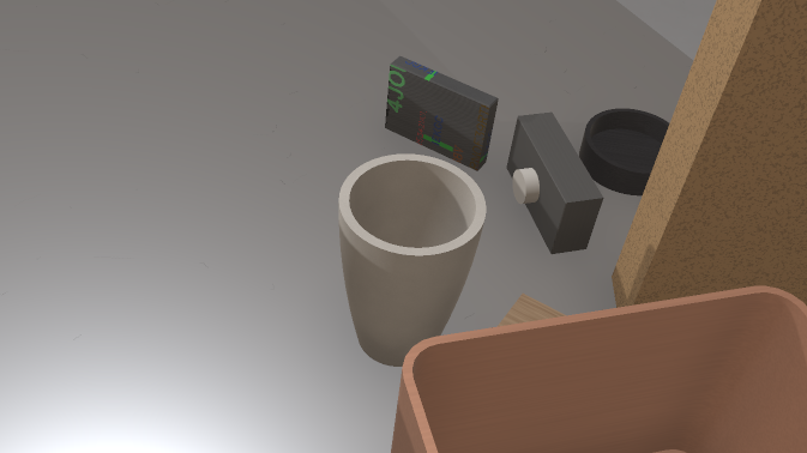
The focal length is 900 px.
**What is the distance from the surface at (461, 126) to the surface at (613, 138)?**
12 centimeters

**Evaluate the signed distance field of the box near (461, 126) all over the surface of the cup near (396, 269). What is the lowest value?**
12 centimeters

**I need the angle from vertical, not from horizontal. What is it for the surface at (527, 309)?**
90°

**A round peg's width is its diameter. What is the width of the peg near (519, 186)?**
2 centimeters

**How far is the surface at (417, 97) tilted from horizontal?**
90°

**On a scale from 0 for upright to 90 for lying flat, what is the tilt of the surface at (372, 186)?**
2°

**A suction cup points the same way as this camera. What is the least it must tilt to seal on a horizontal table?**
46°

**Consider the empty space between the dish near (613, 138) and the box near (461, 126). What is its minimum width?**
6 centimeters

